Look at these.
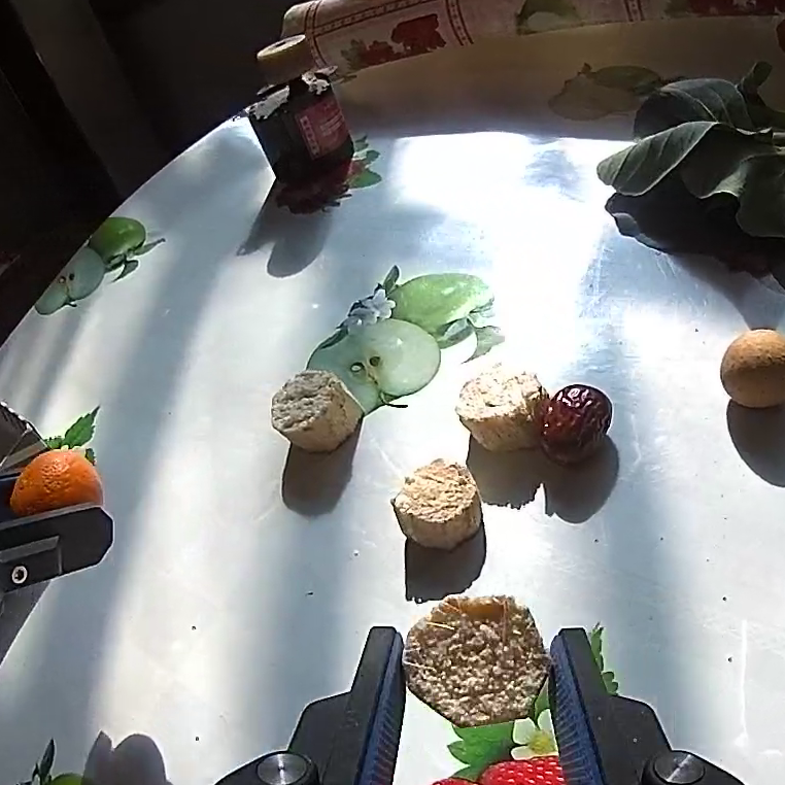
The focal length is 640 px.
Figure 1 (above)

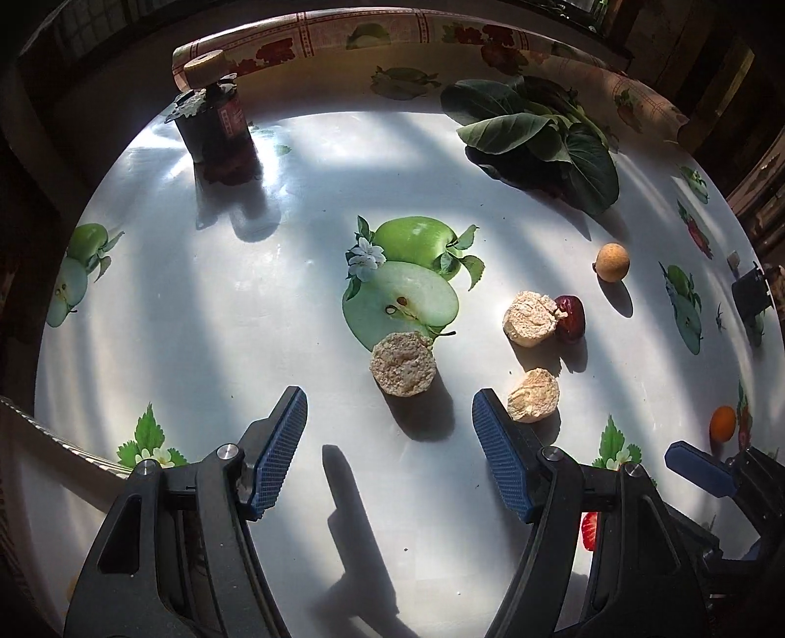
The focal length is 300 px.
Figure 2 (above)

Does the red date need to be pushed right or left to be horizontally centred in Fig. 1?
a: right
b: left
b
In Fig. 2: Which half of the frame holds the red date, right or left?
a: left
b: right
b
